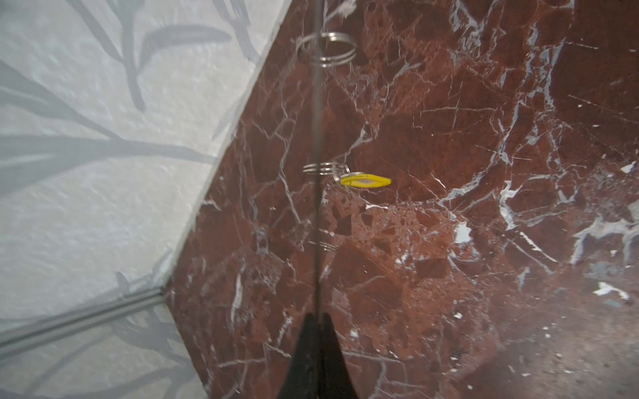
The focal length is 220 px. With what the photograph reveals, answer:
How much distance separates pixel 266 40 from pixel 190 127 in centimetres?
19.5

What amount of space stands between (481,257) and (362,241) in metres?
0.12

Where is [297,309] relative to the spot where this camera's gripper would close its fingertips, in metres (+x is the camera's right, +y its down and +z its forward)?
(-0.030, 0.104, 0.242)

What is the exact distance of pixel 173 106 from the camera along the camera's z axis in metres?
0.36

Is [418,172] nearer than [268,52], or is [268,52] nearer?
[418,172]

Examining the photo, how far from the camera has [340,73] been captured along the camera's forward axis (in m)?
0.30

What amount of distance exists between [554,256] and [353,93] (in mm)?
253

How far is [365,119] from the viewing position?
0.918 ft

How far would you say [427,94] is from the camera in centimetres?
24.3

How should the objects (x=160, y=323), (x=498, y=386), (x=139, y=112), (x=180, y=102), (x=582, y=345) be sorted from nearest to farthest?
(x=582, y=345) → (x=498, y=386) → (x=139, y=112) → (x=180, y=102) → (x=160, y=323)

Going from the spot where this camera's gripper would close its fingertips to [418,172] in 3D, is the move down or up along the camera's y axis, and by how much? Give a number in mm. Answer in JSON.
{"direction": "up", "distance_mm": 78}

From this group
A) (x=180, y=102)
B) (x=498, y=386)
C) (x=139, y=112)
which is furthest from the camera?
(x=180, y=102)

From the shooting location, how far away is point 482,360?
21.8cm

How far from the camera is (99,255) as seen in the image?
0.43 meters

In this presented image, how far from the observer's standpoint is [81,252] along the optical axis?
0.40 m

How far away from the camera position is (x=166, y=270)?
563 mm

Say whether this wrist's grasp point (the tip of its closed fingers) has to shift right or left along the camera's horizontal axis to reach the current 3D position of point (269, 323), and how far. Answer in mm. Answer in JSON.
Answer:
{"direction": "left", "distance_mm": 79}

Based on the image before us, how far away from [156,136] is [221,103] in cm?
11.9

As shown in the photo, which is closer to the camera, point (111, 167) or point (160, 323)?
point (111, 167)

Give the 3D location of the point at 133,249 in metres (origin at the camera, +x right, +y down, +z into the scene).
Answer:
(-0.391, 0.100, 0.472)

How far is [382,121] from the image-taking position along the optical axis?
26.9cm

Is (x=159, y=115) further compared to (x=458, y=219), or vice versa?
(x=159, y=115)

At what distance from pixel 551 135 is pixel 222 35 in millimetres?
425

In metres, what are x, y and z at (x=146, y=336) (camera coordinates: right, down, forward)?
(-0.406, 0.305, 0.528)

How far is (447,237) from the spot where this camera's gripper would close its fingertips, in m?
0.20

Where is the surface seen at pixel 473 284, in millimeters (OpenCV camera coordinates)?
(153, 79, 222)

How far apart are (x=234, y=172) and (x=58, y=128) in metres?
0.22
